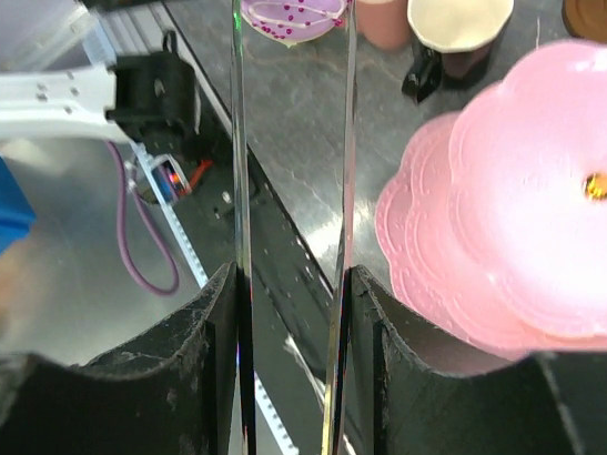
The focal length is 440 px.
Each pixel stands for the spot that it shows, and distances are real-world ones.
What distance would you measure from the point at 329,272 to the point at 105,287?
0.282 meters

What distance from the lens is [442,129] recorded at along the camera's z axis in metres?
0.438

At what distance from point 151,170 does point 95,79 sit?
0.164 m

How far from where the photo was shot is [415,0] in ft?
1.220

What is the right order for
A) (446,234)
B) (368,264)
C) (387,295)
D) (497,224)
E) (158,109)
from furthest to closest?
(368,264), (158,109), (446,234), (497,224), (387,295)

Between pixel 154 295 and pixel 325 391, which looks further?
pixel 154 295

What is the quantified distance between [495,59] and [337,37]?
0.177m

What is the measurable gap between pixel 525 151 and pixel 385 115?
0.849ft

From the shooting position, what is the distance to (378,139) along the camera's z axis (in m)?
0.475

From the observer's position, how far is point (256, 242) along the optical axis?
49.1 cm

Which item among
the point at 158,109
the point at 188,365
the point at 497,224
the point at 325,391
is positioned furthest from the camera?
the point at 325,391

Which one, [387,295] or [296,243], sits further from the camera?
[296,243]

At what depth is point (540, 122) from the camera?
0.232 meters

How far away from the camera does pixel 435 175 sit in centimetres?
43.3

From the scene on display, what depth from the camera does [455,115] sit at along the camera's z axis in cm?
43.7

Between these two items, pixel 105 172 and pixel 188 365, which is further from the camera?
pixel 105 172

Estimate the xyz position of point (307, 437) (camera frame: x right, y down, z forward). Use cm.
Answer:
(0.4, 21.3, 44.1)

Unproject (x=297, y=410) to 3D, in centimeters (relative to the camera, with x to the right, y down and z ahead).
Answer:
(-0.6, 18.8, 44.8)

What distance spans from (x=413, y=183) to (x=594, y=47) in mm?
227

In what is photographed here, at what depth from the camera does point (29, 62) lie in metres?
0.641

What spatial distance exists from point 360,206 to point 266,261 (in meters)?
0.119

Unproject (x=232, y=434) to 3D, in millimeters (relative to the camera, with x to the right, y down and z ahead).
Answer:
(-14, 42, 88)

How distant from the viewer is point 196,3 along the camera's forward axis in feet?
1.868
